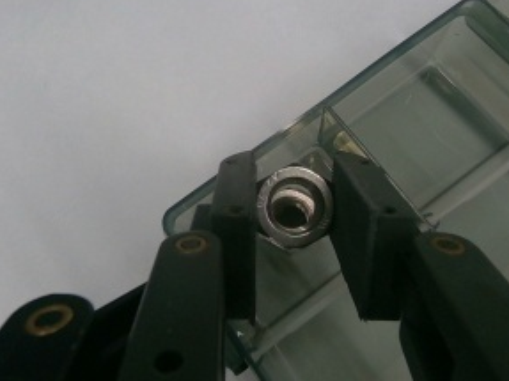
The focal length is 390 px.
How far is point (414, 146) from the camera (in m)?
0.159
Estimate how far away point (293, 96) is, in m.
0.171
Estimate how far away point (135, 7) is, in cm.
19.0
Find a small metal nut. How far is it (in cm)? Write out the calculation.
Location: (293, 199)
Edge pixels: (295, 167), (295, 247)
Span in pixels = 247 - 167 = 80 px
True span ≈ 2.0 cm
Depth = focal length * true span / span in pixels = 390 * 2.0 / 80 = 9.8 cm
